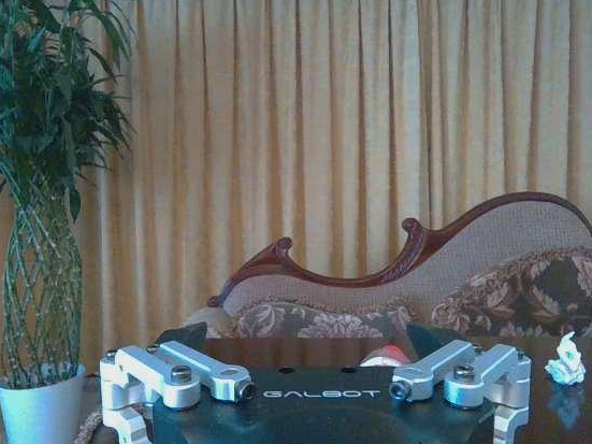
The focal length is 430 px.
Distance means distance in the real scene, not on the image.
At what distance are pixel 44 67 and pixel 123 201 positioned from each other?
887 mm

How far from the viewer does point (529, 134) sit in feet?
7.835

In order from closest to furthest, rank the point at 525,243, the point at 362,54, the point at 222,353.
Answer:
the point at 222,353 < the point at 525,243 < the point at 362,54

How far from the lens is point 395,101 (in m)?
2.334

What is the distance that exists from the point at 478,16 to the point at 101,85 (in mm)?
2125

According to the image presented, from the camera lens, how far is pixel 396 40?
232.7 centimetres

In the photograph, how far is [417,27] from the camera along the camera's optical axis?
2.319 metres

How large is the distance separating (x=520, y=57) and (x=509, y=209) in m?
1.062

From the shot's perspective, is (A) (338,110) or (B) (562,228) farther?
(A) (338,110)

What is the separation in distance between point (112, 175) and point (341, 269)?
4.578 ft

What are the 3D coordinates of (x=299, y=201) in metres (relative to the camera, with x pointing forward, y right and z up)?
(2.375, 0.017, 0.113)

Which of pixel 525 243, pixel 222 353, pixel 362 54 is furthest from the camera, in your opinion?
pixel 362 54

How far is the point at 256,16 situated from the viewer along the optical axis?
234.8 cm

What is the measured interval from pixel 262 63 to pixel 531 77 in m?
1.489

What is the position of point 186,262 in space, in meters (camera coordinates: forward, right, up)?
(2.405, -0.628, -0.234)

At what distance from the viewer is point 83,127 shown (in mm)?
1720

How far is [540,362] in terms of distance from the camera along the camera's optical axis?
56.2cm

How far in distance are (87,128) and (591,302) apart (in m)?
2.077

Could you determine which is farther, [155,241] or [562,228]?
[155,241]

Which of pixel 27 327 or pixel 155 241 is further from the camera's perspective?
pixel 155 241

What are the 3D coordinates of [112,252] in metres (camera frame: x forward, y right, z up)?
(2.357, -1.039, -0.170)

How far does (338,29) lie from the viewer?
2.351 m

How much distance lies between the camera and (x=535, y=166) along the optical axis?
2.397 m
